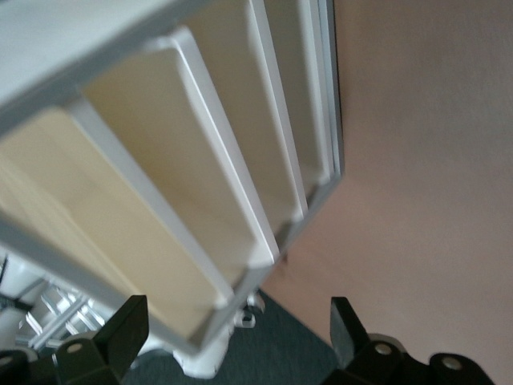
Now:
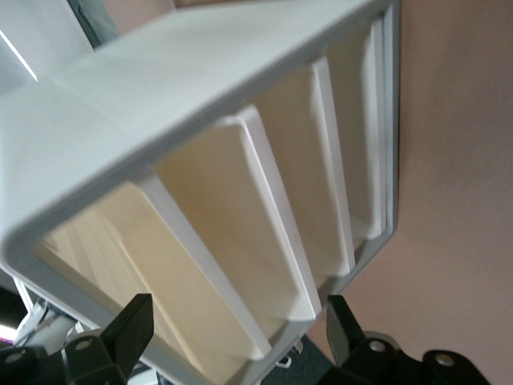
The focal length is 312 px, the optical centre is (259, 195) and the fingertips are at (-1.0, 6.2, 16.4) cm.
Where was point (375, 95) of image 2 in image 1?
[312, 33]
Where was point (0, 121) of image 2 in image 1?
out of view
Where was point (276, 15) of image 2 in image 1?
out of view
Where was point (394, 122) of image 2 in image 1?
[333, 64]
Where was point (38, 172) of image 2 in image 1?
out of view
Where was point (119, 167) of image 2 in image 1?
[42, 86]
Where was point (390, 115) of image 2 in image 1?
[328, 56]
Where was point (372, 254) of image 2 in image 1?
[323, 198]
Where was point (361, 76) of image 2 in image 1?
[297, 12]
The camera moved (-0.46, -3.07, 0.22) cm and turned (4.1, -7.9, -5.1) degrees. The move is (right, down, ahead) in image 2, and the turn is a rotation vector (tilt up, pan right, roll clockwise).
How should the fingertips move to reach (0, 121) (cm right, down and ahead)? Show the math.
In image 1: out of view, so can't triangulate
Depth by eye ≈ 26.5 cm
Right of the camera ≈ -22.2 cm
Down from the camera ≈ -6.4 cm
From the fingertips = (right, down, depth) − fingertips = (-22.2, -6.4, 26.5) − (-1.0, 6.2, 16.4) = (-21.2, -12.6, 10.1) cm
Between the fingers? no
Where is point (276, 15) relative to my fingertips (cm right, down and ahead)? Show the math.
In image 1: out of view, so can't triangulate
Depth by eye ≈ 25.0 cm
Right of the camera ≈ 1.4 cm
Down from the camera ≈ -14.6 cm
From the fingertips = (right, down, depth) − fingertips = (1.4, -14.6, 25.0) − (-1.0, 6.2, 16.4) = (2.4, -20.8, 8.6) cm
Between the fingers? no
